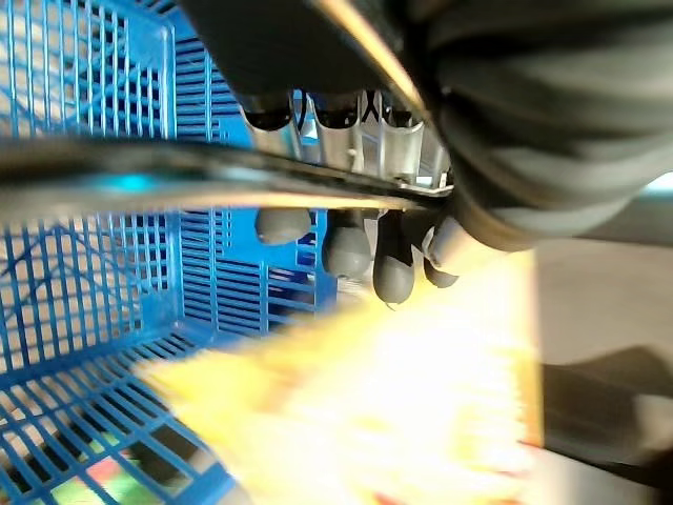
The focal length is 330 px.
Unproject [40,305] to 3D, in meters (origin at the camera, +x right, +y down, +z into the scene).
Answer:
(-0.281, 0.032, 0.305)

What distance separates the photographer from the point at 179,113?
36.0cm

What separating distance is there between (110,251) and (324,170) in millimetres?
368

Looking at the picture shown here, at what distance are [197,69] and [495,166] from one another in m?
0.387

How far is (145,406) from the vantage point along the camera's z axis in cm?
29.4

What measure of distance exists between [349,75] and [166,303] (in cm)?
40.4

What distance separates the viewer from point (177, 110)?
0.359 meters

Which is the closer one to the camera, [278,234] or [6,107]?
[278,234]

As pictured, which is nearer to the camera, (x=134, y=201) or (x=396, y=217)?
(x=134, y=201)

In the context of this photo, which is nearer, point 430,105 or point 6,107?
point 430,105

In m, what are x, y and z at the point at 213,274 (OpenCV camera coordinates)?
(-0.152, 0.003, 0.386)

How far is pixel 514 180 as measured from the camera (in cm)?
6.1

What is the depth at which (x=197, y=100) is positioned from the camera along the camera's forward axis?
35.2 cm

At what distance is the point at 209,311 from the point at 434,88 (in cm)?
38.7

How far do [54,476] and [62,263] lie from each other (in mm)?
186

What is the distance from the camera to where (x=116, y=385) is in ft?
1.027

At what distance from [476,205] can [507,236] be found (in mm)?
12

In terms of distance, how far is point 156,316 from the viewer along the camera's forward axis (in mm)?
395

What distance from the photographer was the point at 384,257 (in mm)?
133

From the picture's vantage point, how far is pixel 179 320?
1.358 ft

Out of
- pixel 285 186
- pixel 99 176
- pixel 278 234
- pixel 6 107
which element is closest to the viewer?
pixel 99 176

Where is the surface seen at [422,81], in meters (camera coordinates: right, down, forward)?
(0.015, -0.036, 0.062)

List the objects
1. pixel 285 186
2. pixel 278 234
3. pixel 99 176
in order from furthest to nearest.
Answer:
1. pixel 278 234
2. pixel 285 186
3. pixel 99 176
